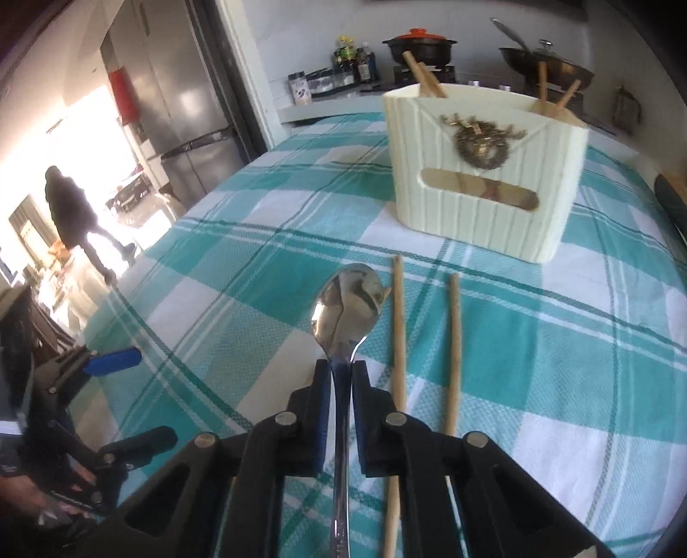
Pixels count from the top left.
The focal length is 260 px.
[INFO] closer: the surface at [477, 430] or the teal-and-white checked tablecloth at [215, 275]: The surface at [477, 430]
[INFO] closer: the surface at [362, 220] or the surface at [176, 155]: The surface at [362, 220]
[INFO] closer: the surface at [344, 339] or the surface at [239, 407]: The surface at [344, 339]
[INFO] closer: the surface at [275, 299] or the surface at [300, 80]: The surface at [275, 299]
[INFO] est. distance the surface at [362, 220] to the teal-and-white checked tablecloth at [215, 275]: 16.4 centimetres
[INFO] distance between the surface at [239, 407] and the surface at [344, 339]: 9.6 centimetres
